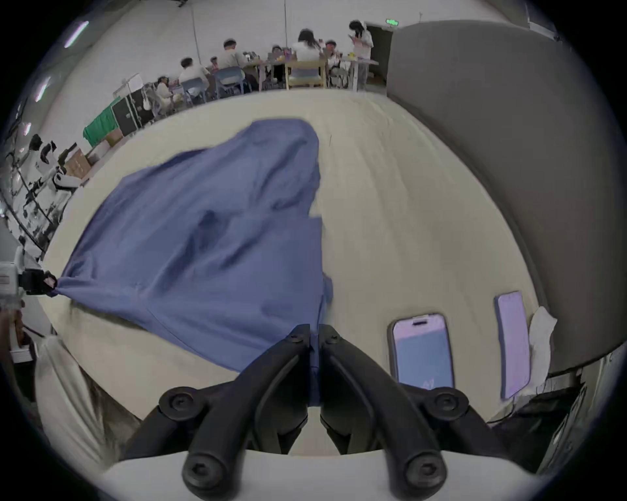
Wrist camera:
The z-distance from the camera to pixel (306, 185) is 11.4 inches.
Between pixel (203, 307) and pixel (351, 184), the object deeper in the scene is pixel (351, 184).
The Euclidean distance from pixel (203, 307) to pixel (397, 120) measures 29.2 inches.
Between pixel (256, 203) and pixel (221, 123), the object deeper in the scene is pixel (221, 123).
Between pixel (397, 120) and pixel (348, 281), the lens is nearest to pixel (348, 281).
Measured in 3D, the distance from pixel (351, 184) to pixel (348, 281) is 6.9 inches.
